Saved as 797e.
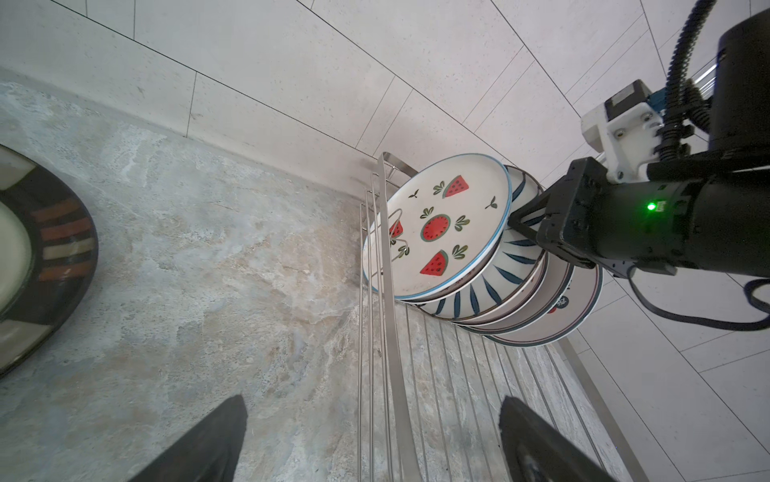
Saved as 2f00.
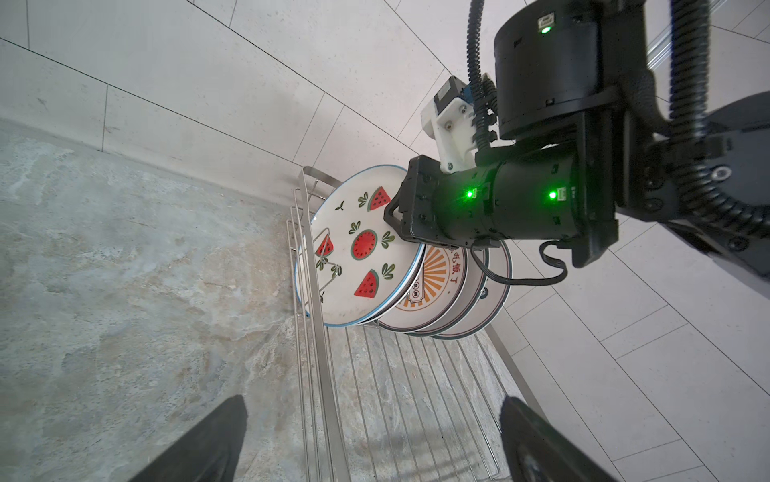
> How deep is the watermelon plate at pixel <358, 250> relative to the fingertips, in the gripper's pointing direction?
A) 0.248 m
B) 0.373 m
A)
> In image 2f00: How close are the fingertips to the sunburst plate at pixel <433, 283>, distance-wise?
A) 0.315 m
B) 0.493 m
A)
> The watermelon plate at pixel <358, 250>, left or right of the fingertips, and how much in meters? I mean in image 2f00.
left 0.014 m
